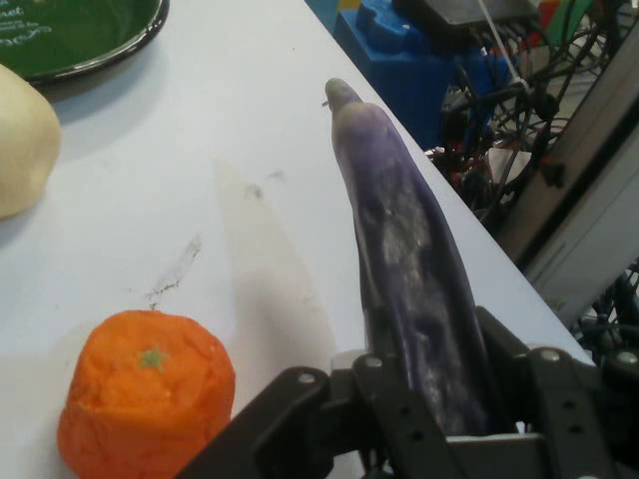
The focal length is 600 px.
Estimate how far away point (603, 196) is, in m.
0.57
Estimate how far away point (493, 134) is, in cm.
83.2
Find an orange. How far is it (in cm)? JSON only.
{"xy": [148, 403], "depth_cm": 19.7}
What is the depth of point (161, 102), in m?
0.38
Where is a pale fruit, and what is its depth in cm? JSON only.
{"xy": [21, 135], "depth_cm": 25.9}
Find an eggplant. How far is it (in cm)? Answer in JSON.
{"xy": [403, 250], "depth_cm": 18.0}
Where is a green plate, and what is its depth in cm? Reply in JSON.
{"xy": [90, 44], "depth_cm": 39.2}
